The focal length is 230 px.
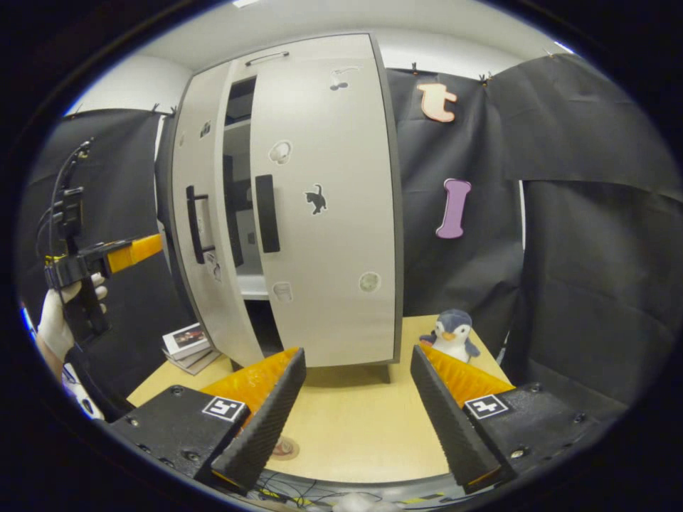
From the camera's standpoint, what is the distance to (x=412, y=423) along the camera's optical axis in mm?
389

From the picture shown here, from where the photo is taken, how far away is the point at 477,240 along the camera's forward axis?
2.912 ft

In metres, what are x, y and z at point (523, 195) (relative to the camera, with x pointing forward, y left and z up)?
(0.741, -0.803, 0.312)

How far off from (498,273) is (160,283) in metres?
1.47

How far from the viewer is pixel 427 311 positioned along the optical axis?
1.02 metres

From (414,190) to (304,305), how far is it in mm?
711

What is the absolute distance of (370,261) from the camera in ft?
1.37

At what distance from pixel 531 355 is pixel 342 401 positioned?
85.0 cm

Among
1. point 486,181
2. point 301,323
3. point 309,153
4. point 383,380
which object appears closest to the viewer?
point 309,153

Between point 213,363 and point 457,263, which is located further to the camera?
point 457,263

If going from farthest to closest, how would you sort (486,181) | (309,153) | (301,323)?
(486,181)
(301,323)
(309,153)

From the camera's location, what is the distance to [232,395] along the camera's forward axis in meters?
0.08

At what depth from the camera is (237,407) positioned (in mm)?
63

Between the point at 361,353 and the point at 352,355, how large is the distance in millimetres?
23

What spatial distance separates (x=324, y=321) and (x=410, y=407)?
361 millimetres

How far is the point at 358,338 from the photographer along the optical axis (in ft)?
1.54

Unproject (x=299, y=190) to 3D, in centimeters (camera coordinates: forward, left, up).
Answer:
(36.6, 7.2, 12.6)

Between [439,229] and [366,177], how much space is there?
649 mm

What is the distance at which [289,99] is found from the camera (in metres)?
0.31

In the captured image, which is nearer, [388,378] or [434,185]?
[388,378]

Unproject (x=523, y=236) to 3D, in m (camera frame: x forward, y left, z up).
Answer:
(0.816, -0.849, 0.111)

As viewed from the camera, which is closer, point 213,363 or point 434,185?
point 213,363

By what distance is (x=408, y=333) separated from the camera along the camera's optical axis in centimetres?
80.1
